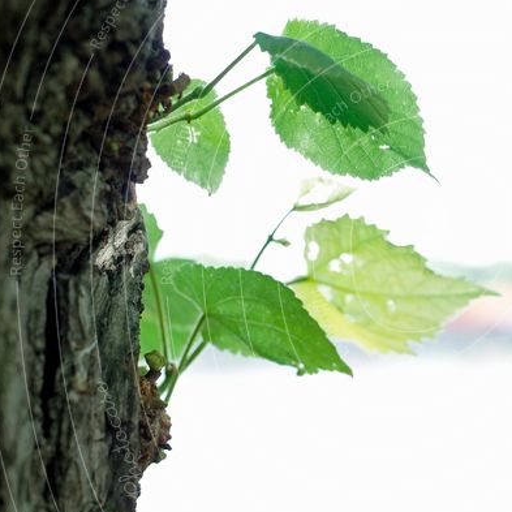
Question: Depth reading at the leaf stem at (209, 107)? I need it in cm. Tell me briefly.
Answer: 55.9 cm, roughly.

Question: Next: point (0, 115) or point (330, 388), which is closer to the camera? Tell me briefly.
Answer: Point (0, 115), by the look of it.

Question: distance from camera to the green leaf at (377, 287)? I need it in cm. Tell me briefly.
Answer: 58.5 cm.

